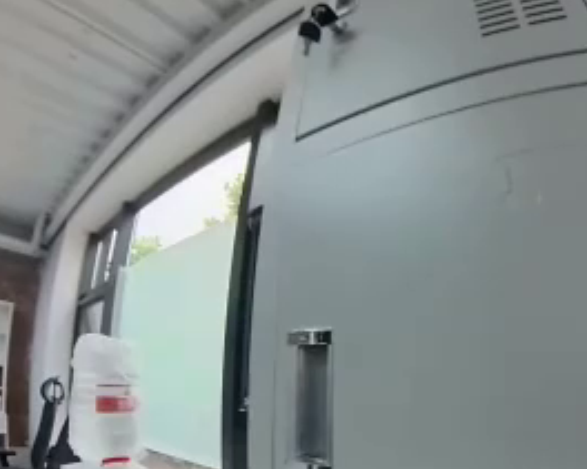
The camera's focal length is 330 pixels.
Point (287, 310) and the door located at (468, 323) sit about 13.6 centimeters from each other.
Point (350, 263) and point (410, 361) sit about 8.0 centimeters from each other.
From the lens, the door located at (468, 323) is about 15.6 centimeters away.
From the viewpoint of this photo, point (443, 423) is 14.3 centimeters away.
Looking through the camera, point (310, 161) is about 29.8 centimeters away.
